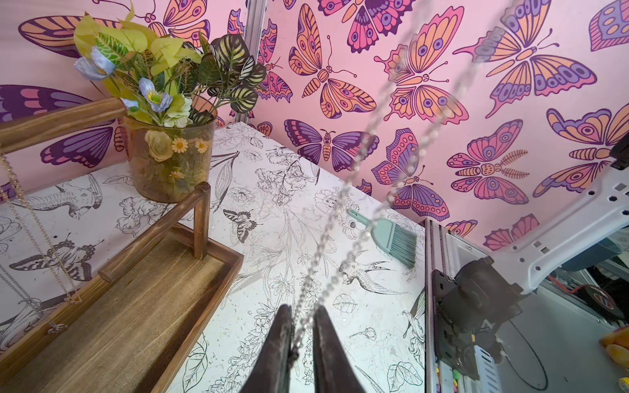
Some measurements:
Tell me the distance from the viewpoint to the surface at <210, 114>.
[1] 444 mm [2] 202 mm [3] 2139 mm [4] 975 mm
[1] 444 mm

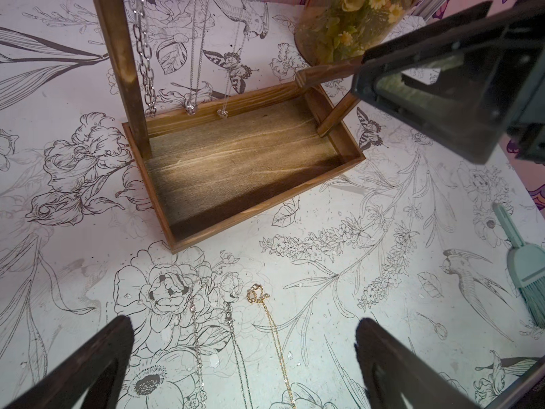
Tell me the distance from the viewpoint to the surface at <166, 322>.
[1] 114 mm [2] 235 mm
[2] 235 mm

